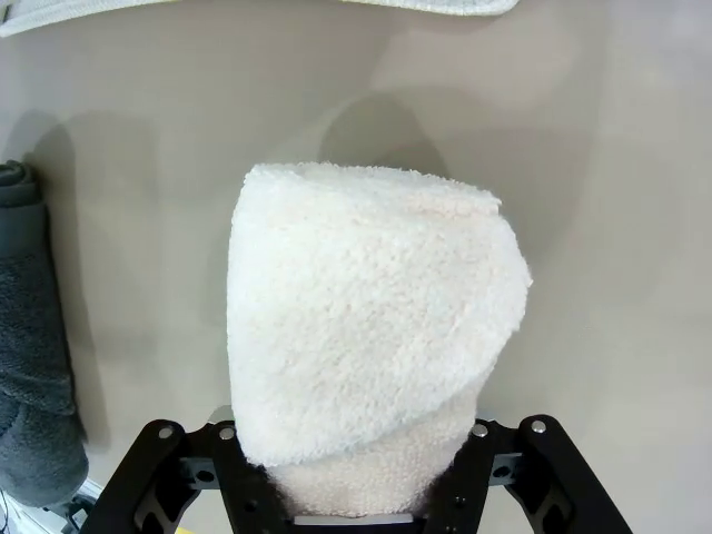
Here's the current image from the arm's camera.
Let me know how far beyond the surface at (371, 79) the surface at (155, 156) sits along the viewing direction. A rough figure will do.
about 21mm
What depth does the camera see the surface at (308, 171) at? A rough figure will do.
about 87mm
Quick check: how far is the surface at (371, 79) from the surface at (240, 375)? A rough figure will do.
about 97mm
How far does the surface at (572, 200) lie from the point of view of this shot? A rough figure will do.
about 121mm
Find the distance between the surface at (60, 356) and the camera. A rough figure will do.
about 175mm
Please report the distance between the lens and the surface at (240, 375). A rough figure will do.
about 84mm
